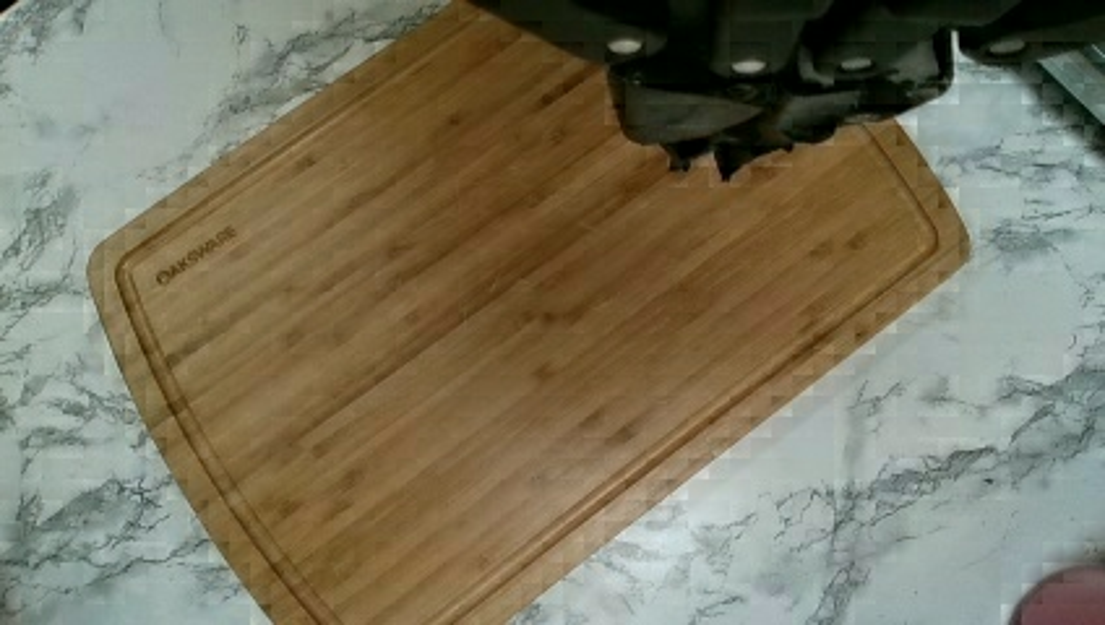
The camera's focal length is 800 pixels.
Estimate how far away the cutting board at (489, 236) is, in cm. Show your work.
True size ~ 29.3 cm
Opposite edges: (368, 61), (666, 491)
Apparent size = sqrt((666 - 368)**2 + (491 - 61)**2) = 523 px
Distance = focal length * true size / apparent size = 800 * 29.3 / 523 = 44.8 cm
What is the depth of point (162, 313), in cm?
44.0
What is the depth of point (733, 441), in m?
0.414
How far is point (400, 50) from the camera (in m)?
0.467
